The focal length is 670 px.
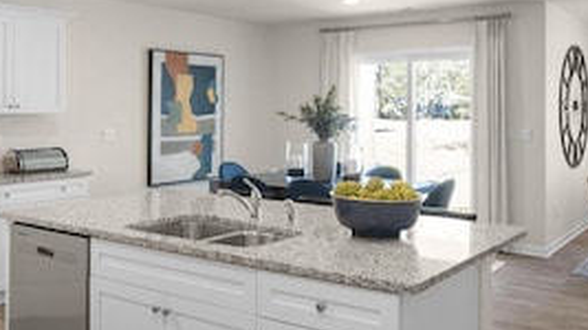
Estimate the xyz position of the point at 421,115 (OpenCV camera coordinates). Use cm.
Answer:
(139, -54, 718)

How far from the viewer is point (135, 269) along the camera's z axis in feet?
8.67

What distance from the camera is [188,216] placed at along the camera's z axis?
10.0 feet

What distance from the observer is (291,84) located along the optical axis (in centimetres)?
780

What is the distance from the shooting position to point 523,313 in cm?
456

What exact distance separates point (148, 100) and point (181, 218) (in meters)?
3.52

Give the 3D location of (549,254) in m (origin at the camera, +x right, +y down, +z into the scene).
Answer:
(2.40, 0.83, 6.28)

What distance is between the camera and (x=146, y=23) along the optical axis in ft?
20.8

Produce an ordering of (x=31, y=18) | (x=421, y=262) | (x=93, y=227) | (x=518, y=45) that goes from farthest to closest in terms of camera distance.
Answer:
(x=518, y=45), (x=31, y=18), (x=93, y=227), (x=421, y=262)

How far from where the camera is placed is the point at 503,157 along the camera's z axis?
6426mm

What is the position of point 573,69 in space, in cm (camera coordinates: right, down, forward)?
(301, -103, 710)

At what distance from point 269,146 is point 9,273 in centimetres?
492

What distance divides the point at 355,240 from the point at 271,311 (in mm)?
470

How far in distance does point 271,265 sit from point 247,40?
570 cm

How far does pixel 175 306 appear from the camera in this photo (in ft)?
8.27

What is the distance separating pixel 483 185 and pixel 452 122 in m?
0.81

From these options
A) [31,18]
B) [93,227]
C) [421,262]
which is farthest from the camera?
[31,18]

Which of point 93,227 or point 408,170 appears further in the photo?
point 408,170

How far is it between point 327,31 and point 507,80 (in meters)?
2.08

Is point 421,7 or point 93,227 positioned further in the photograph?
point 421,7

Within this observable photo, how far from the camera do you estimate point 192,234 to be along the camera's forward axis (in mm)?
3052

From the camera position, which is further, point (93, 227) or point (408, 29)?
point (408, 29)

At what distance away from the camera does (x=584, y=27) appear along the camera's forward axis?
7.55 metres
